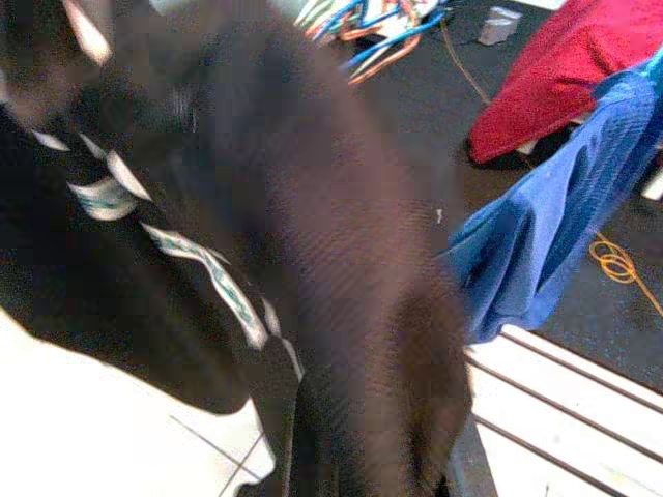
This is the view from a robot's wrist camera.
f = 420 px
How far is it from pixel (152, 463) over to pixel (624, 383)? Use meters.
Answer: Going straight from pixel (152, 463) to pixel (624, 383) covers 1.04 m.
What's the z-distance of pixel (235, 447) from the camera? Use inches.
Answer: The distance between the lens and pixel (235, 447) is 34 in.
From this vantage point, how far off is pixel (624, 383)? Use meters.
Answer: Looking through the camera, pixel (624, 383) is about 0.94 m away.
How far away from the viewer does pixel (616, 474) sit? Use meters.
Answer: Pixel (616, 474) is at a depth of 0.83 m.
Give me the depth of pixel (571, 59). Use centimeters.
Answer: Looking through the camera, pixel (571, 59) is about 113 cm away.
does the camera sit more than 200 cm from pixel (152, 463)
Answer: no
